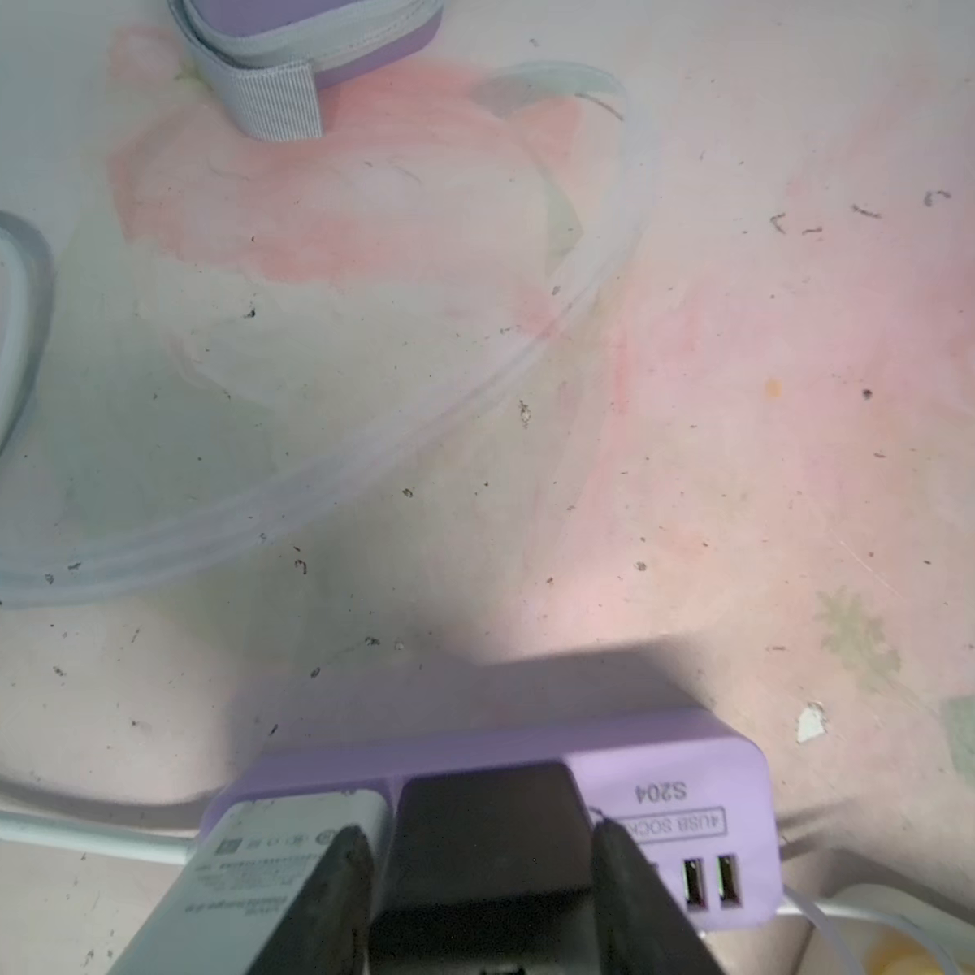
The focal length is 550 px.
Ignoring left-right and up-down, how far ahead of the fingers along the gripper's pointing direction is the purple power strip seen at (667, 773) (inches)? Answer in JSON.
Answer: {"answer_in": 1.6}
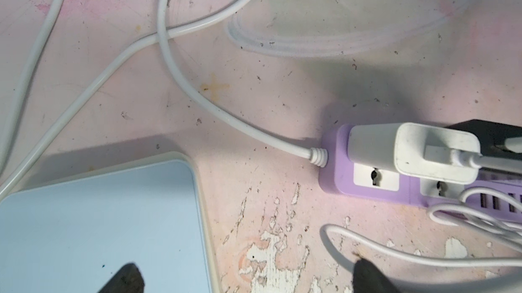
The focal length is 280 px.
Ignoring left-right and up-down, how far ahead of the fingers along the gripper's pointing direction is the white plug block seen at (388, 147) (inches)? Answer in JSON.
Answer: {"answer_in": 2.5}
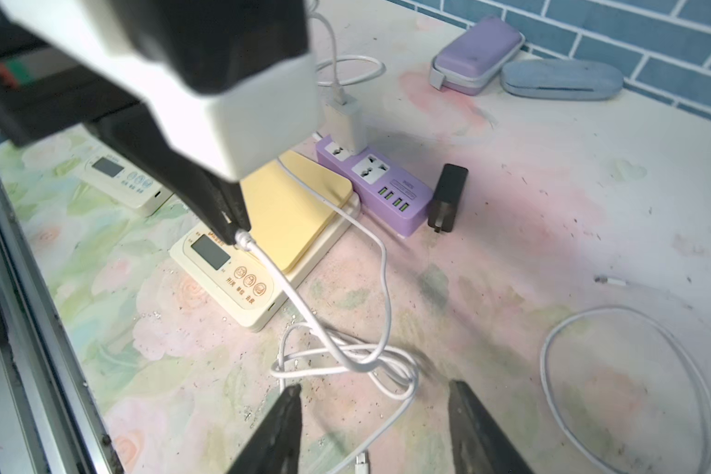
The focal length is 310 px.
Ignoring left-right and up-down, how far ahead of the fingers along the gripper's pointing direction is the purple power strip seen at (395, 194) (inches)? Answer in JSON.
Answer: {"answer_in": 10.0}
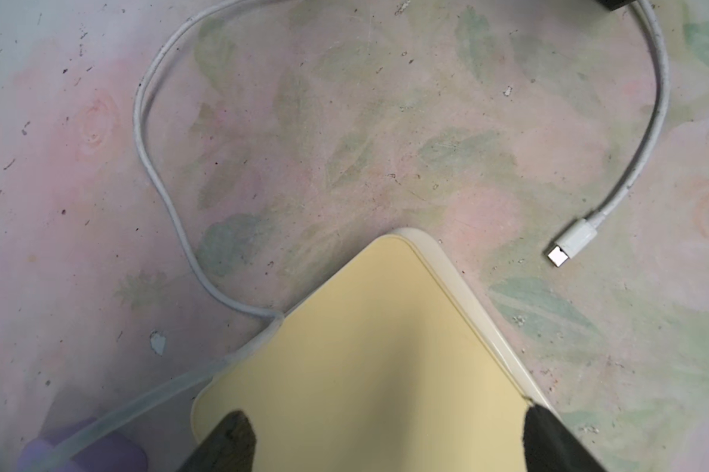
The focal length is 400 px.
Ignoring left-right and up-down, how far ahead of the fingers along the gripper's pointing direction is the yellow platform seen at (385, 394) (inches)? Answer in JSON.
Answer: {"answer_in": 1.9}
